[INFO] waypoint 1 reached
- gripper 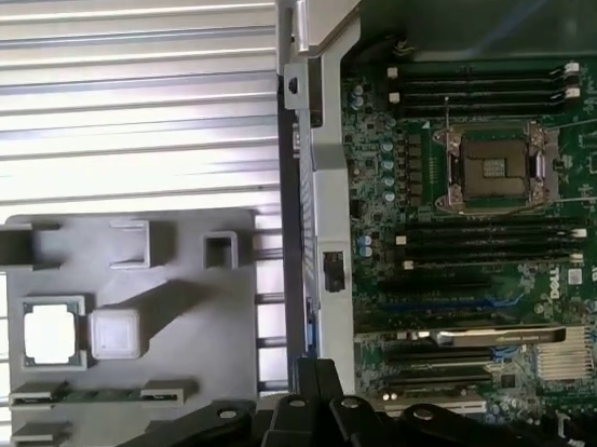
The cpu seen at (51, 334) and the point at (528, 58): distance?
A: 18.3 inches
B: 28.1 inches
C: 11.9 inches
A
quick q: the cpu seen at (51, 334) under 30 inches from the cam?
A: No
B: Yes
B
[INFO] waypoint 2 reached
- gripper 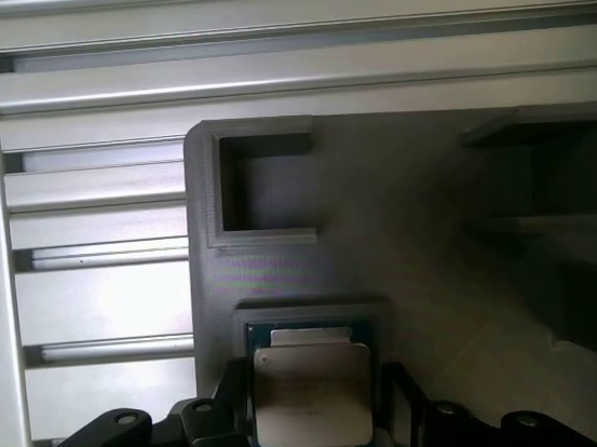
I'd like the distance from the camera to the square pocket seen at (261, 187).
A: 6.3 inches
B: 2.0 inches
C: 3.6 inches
A
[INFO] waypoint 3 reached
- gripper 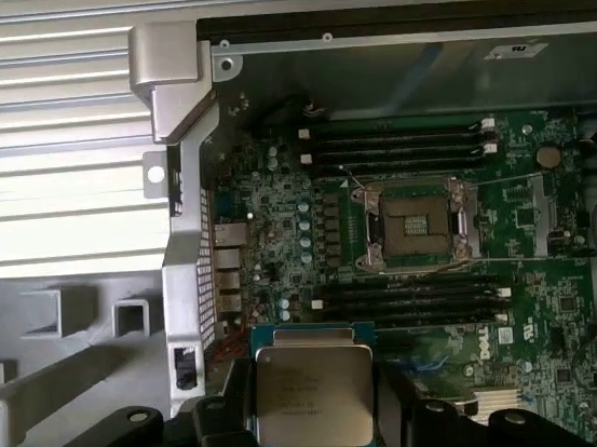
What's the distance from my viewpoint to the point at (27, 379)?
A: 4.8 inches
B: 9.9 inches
B
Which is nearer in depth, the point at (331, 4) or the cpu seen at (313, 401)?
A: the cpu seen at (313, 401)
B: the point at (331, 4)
A
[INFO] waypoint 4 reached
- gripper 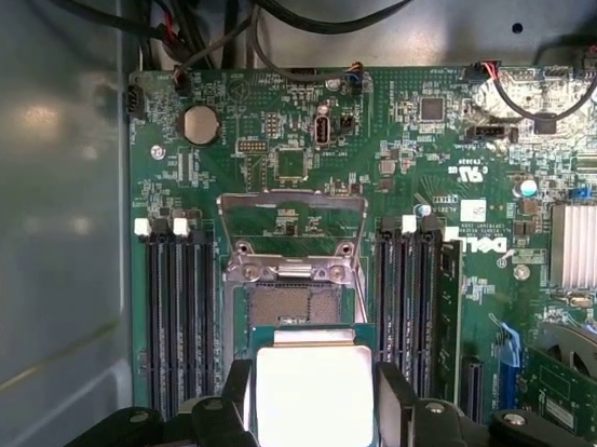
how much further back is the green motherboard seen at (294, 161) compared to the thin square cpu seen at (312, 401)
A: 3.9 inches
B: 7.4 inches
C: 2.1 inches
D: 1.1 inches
A
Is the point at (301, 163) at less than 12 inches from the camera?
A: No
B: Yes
B
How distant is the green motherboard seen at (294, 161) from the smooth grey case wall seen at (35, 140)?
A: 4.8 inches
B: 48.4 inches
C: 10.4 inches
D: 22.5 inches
A
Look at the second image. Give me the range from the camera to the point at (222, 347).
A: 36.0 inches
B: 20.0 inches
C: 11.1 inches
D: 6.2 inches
D
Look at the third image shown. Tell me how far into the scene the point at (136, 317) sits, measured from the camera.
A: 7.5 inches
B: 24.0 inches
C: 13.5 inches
C
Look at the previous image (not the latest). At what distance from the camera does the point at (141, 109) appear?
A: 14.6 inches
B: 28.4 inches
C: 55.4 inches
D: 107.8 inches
A
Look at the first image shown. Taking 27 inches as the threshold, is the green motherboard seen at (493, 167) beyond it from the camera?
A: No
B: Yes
A
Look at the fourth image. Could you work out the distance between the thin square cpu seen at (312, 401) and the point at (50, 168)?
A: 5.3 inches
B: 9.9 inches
A
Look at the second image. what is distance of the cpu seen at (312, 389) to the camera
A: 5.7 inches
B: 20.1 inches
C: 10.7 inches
A
